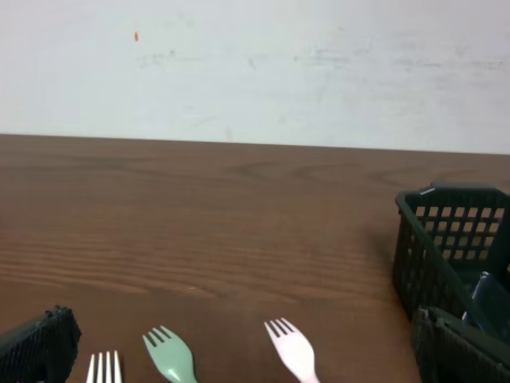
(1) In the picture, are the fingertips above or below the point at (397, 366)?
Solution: above
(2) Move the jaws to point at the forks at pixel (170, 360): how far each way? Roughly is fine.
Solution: left by 50 mm, then down by 144 mm
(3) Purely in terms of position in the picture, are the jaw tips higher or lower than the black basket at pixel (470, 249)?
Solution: lower
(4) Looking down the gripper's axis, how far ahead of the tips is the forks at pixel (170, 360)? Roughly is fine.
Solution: around 109 mm
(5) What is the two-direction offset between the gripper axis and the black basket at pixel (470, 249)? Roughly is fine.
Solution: right by 216 mm, then down by 117 mm
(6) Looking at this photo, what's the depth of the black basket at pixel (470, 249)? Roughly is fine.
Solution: around 336 mm
